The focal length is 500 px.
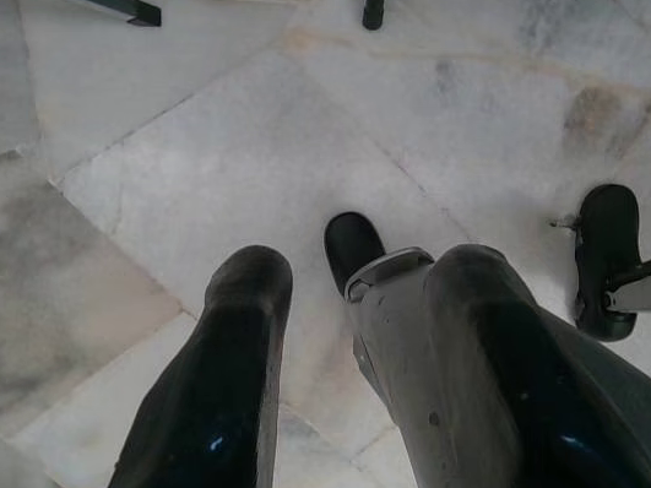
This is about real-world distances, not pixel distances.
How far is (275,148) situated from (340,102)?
0.311 feet

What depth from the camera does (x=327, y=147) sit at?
1.973 feet

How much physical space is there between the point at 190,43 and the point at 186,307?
1.030 ft

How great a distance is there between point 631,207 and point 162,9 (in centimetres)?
59.7

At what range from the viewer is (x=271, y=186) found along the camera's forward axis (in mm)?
606

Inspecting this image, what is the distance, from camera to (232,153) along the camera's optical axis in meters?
0.60

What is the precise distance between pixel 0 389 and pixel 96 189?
0.938ft

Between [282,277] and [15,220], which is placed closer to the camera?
[282,277]

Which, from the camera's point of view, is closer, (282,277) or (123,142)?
(282,277)

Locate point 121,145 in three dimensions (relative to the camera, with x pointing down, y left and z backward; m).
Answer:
(-0.117, 0.242, -0.596)

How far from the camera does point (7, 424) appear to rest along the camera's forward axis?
63.0cm

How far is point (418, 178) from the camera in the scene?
1.992 ft

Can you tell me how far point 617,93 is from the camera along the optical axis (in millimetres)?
597

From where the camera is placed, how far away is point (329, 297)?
621 mm

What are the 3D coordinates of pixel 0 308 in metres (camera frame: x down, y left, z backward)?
(0.080, 0.403, -0.614)

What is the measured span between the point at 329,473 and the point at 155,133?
483mm

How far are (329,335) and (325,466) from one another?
0.18 meters

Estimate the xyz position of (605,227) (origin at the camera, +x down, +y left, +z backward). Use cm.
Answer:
(-1.9, -32.8, -58.2)

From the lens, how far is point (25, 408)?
627 millimetres

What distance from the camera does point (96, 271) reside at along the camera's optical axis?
610mm
